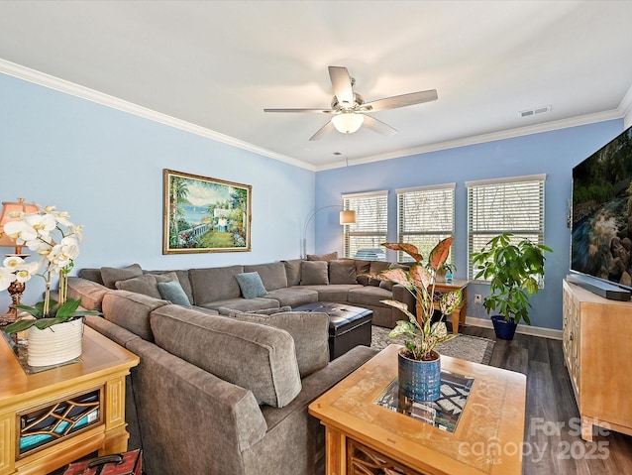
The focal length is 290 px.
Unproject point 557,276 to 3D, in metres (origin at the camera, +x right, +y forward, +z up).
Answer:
(3.11, 3.75, -0.50)

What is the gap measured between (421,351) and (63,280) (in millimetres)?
1659

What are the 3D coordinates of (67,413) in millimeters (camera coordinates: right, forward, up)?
(-1004, 1176, -709)

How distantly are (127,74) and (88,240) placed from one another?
169 cm

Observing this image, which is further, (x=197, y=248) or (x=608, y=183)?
(x=197, y=248)

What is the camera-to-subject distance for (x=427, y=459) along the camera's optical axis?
2.99 feet

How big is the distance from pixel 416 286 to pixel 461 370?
0.67 m

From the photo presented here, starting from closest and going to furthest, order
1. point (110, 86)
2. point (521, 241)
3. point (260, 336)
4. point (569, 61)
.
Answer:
point (260, 336) → point (569, 61) → point (110, 86) → point (521, 241)

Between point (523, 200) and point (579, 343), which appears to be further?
point (523, 200)

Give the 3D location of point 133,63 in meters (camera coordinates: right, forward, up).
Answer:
(-1.58, 2.51, 1.50)

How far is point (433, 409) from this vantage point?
1200 millimetres

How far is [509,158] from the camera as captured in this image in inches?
160

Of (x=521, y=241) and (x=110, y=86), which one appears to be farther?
(x=521, y=241)

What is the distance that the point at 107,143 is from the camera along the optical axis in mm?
3176

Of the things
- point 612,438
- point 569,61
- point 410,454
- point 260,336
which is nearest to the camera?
point 410,454

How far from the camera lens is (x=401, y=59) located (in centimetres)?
239

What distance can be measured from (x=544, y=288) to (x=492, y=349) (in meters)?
1.24

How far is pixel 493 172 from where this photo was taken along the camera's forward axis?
418cm

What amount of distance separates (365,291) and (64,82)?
168 inches

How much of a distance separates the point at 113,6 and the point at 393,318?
13.8 ft

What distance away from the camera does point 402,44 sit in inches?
87.0

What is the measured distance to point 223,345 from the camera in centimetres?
121

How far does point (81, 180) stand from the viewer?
2982mm
